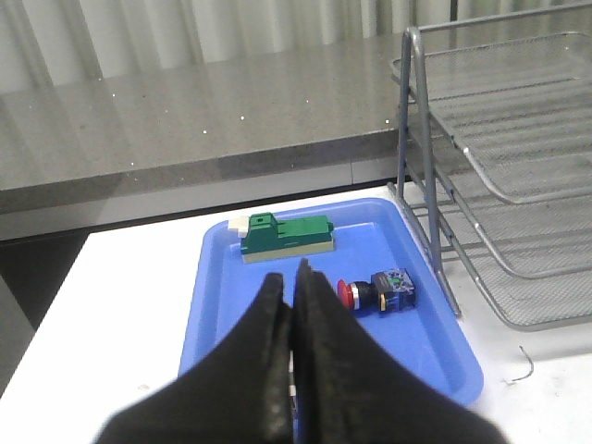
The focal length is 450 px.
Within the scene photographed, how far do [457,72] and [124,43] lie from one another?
0.904 meters

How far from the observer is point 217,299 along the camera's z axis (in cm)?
53.3

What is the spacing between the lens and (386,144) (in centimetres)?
67.1

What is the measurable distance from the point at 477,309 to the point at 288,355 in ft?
1.406

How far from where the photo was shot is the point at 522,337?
1.419ft

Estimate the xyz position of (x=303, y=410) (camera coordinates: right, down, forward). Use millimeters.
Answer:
(1, 40, 88)

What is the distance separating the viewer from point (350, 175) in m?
0.701

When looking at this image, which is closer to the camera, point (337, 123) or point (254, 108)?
point (337, 123)

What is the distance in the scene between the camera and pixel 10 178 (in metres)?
0.705

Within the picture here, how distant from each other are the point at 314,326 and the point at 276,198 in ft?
2.066

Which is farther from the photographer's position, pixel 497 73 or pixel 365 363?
pixel 497 73

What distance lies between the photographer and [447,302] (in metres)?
0.443

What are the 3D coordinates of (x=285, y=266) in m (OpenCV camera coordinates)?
(-0.014, 0.082, 0.568)

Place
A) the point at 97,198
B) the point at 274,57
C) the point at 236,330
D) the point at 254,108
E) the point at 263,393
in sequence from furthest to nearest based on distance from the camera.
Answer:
the point at 274,57
the point at 254,108
the point at 97,198
the point at 236,330
the point at 263,393

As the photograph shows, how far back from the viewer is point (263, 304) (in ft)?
0.334

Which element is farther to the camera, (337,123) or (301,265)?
(337,123)

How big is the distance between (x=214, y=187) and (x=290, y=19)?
0.676m

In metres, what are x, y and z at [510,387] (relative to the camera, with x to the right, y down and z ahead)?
(0.182, 0.158, 0.391)

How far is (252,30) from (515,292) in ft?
3.174

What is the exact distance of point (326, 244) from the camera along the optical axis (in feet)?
1.900

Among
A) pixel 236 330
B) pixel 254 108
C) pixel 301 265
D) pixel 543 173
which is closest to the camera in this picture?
pixel 236 330

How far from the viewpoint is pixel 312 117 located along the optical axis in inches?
29.58

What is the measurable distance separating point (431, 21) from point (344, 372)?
4.257 feet
